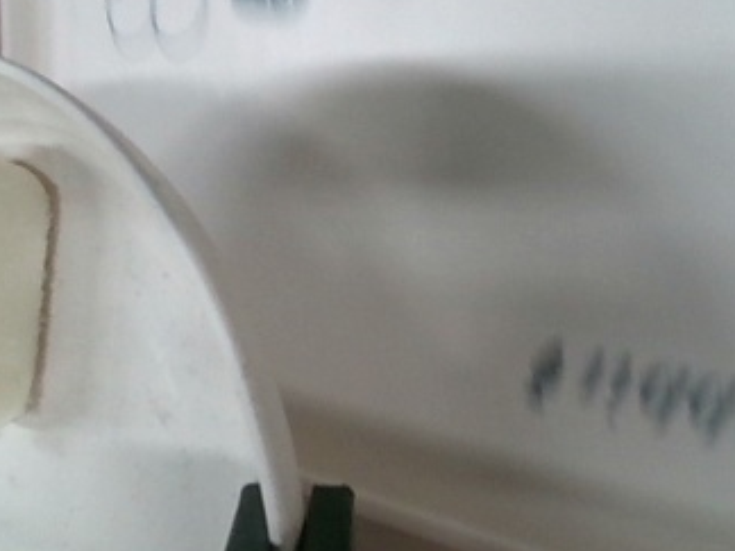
how about the surface at (677, 298), is it farther than 40 centimetres from the camera
Write 1 for yes and 0 for no.
Answer:
0
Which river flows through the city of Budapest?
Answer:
The Danube flows through Budapest.
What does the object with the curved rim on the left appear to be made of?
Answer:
White plastic or ceramic
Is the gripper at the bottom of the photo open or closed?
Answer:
The gripper is partly open, with one dark finger on each side of a curved rim.
For this image, is the spot at pixel (600, 7) less than 30 centimetres away from the camera? Write 1 for yes and 0 for no.
Answer:
1
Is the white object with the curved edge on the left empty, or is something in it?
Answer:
It is not empty, as a pale block with a brown edge is visible in it.
Please identify which of the surface at (361, 493) and the surface at (75, 146) is nearest the camera.
Answer:
the surface at (75, 146)
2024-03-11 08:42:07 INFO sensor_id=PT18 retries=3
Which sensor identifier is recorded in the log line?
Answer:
The recorded sensor identifier is PT18.
How far does the camera sit from the surface at (459, 484)? (Unit: centimetres)
Answer:
25 centimetres
